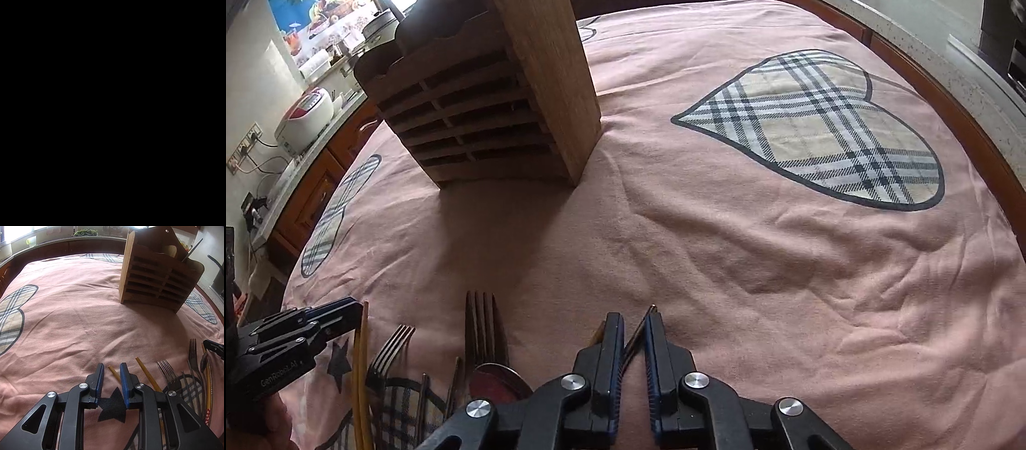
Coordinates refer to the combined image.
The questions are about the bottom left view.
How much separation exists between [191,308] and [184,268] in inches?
6.88

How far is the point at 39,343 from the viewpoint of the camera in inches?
4.90

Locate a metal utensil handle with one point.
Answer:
(192, 249)

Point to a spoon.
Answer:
[203, 359]

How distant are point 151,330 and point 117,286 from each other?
0.14 m

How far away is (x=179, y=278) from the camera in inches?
5.56

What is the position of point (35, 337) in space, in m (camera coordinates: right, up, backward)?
(-0.113, 0.001, -0.128)

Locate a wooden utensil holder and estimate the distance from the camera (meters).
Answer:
[160, 276], 0.145 meters

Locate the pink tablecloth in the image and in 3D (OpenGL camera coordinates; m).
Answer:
[74,329], at (-0.054, 0.013, -0.146)

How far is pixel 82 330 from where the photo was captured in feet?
0.48

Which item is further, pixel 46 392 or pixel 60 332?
pixel 60 332

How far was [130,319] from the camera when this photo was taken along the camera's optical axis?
6.85 inches

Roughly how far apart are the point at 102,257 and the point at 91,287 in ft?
0.90

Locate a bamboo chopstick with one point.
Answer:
[114,373]

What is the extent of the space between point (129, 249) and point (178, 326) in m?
0.17

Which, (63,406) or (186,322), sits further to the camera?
(186,322)

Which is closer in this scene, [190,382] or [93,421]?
[93,421]

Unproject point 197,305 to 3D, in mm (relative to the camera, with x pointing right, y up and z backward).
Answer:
(301, 115, -268)

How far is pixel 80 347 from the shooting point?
5.19 inches

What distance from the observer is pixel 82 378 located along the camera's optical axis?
112mm

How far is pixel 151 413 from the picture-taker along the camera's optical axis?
4.8cm

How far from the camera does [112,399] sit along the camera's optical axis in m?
0.10
